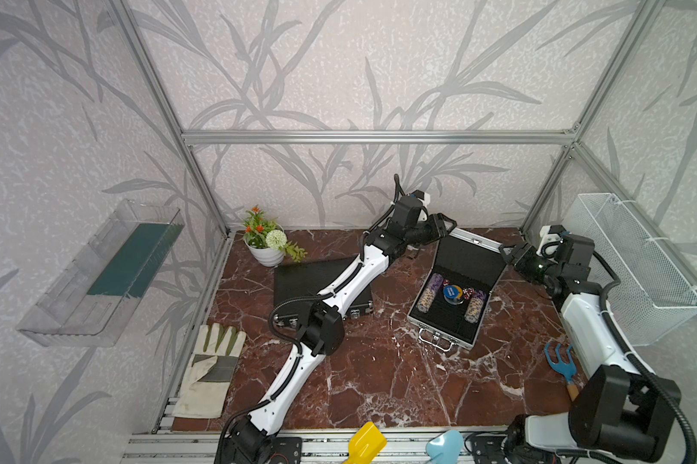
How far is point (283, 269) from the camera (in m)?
1.087
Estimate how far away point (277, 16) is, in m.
0.747
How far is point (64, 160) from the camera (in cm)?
60.6
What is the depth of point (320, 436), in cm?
78.7
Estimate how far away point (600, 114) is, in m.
0.884
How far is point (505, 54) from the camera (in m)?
0.813
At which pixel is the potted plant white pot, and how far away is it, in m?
(266, 240), 0.995 m
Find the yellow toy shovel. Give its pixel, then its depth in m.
(365, 446), 0.762 m
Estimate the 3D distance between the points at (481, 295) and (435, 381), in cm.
30.8
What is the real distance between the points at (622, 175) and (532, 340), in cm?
50.5
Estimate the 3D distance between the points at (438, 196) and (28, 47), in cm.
106.8
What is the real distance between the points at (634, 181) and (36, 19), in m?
1.295
